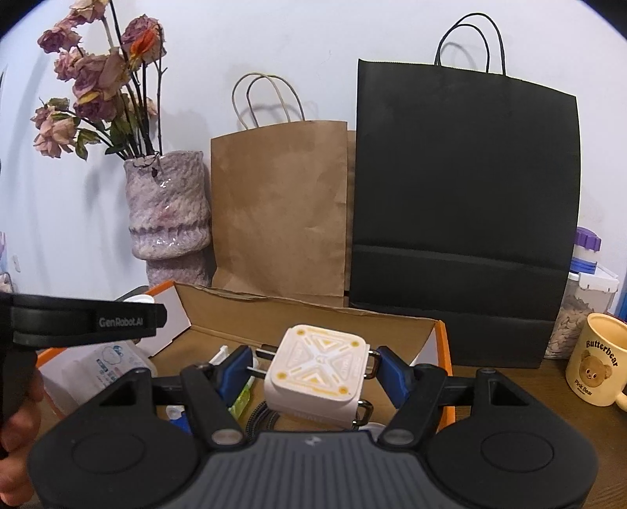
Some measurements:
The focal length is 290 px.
How far away does the black paper bag @ x=466, y=204 sit from the point where this was shot? Report lengths in centimetres.
The camera is separated from the black paper bag @ x=466, y=204 by 25.5cm.
How far into the scene is the surface at x=452, y=148, counting from the camera? Report lengths in centimetres.
The camera sees the surface at x=452, y=148 at a depth of 24.2cm.
So which is further, the surface at x=348, y=245 or the surface at x=373, y=199?
When the surface at x=348, y=245 and the surface at x=373, y=199 are compared by camera distance, the farther is the surface at x=348, y=245.
